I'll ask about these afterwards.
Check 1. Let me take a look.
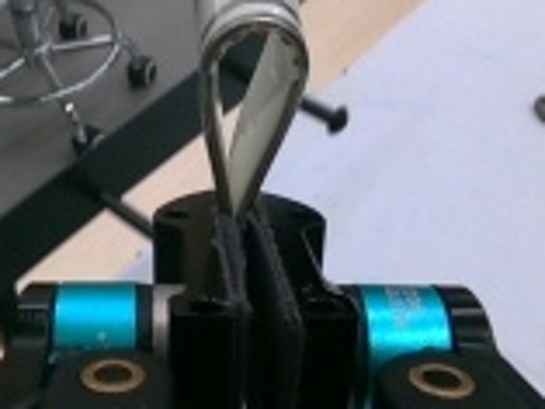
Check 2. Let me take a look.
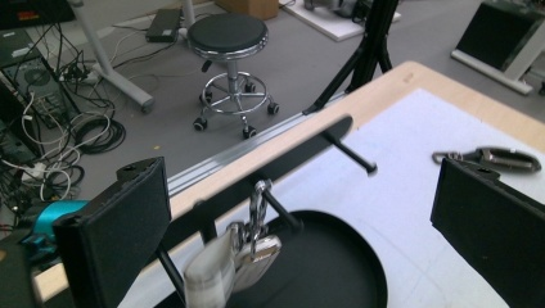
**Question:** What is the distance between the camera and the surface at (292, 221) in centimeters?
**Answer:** 16 cm

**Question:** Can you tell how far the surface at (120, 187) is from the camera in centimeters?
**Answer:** 7 cm

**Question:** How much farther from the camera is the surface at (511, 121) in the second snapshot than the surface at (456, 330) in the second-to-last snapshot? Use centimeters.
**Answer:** 45 cm

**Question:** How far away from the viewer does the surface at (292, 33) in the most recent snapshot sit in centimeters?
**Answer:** 205 cm

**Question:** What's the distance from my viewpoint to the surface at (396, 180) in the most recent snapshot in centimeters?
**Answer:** 41 cm

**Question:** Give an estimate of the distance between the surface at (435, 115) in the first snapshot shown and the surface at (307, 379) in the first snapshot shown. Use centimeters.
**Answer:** 44 cm

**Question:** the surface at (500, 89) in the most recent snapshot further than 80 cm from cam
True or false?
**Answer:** true

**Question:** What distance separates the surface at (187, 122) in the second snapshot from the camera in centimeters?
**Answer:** 140 cm

